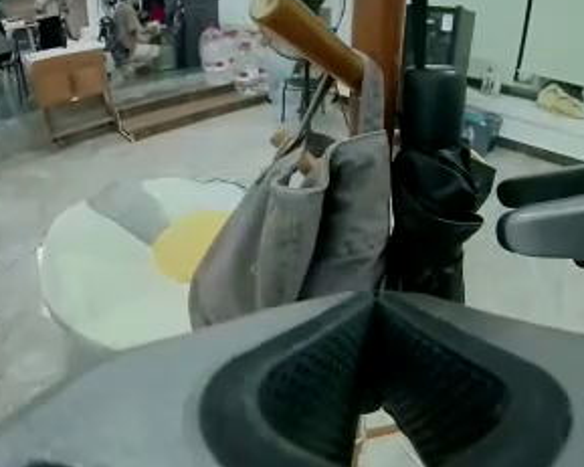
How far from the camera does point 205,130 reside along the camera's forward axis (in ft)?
8.36

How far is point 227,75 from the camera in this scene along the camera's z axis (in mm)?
2965

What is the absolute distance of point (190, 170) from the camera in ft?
6.66

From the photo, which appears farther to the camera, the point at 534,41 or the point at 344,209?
the point at 534,41

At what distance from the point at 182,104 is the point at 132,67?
3.283 feet

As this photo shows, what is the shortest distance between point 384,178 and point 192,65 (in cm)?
395.0

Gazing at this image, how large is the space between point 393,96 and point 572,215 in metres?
0.12

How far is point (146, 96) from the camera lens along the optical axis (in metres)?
2.71

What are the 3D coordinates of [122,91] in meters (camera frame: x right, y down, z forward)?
(-1.769, -1.284, 2.777)

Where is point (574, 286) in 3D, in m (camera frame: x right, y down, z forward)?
(1.187, 0.322, 1.011)

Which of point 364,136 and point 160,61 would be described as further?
point 160,61

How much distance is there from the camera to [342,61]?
131 mm

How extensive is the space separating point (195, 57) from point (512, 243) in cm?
399.6

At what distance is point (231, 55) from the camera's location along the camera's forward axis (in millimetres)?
2862

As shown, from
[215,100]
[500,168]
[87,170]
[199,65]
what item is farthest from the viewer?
[199,65]

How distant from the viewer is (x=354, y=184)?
16.6cm

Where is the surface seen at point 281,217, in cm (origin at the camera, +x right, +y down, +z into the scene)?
(-0.6, -0.8, 16.8)

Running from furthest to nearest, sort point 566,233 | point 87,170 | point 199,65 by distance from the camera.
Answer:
point 199,65, point 87,170, point 566,233

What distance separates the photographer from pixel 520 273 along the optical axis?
3.704ft

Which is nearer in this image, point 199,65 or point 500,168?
point 500,168

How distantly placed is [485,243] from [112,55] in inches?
154.96

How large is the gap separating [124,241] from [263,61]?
8.373ft

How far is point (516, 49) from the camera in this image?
5.319 feet
